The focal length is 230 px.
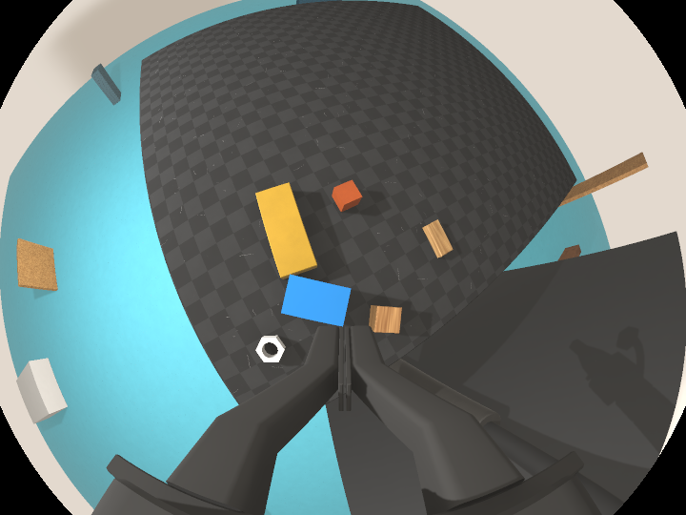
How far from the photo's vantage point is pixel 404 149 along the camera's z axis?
1.422 ft

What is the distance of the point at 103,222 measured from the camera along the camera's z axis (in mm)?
1096

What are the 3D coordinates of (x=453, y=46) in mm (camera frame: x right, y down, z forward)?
(448, -859, 590)

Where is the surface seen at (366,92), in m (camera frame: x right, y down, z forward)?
(0.055, -0.386, 0.450)

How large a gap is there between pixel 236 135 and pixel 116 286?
158.4cm

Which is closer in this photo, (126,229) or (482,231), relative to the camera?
(482,231)

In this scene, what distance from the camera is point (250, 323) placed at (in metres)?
0.336

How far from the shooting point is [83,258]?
1.014 meters

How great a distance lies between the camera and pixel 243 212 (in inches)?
14.29

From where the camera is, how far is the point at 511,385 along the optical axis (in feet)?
1.534

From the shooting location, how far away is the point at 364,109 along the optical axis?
438 millimetres

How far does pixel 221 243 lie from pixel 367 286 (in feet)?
0.826

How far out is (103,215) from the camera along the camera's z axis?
3.618 ft

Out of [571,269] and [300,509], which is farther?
[300,509]

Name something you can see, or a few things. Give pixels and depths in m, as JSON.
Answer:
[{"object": "cube", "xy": [385, 319], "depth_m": 0.331}, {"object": "nut", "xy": [265, 354], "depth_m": 0.320}, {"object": "block", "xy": [315, 300], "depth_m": 0.298}]

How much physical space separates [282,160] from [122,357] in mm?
1768

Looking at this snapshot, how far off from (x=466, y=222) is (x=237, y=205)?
438mm

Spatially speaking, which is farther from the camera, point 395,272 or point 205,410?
point 205,410
